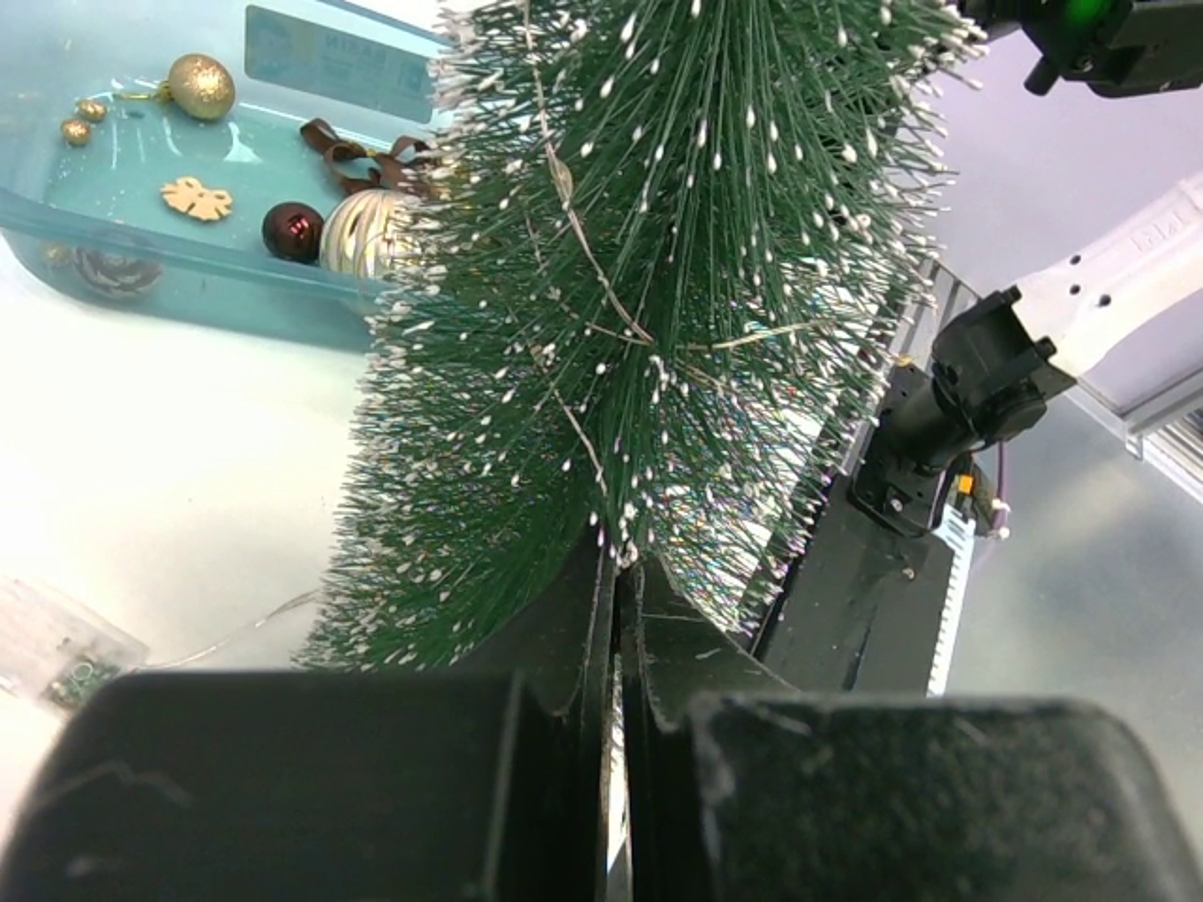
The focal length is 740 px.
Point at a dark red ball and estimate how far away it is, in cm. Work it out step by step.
Pixel: (290, 224)
Opposite edges: (262, 226), (319, 236)
Size in pixels = sqrt((319 - 262)**2 + (236 - 226)**2) = 58 px
Actual size ~ 3.4 cm
Distance = focal length * actual size / size in pixels = 740 * 3.4 / 58 = 43.4 cm
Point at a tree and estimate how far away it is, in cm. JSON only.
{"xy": [658, 277], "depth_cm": 12.6}
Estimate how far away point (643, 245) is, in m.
0.124
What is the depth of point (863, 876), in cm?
2.8
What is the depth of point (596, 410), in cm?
13.9
